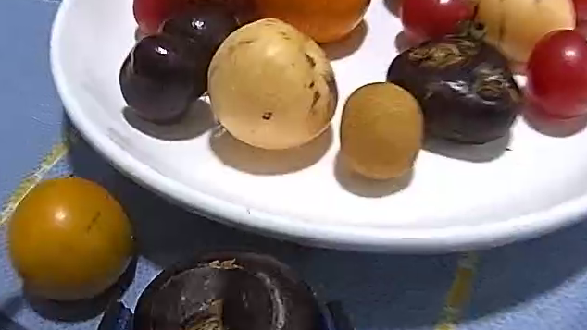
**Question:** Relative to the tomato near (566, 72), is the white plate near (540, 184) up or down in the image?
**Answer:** down

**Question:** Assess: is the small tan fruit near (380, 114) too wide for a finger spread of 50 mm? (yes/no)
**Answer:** no

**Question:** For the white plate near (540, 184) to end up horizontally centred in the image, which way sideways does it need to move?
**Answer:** left

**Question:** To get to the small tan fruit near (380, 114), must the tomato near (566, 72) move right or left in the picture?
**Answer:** left

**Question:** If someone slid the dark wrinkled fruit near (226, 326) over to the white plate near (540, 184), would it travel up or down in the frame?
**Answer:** up

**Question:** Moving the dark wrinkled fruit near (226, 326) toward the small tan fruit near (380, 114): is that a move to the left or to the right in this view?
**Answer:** right

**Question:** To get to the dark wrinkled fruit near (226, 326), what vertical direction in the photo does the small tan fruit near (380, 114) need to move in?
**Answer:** down

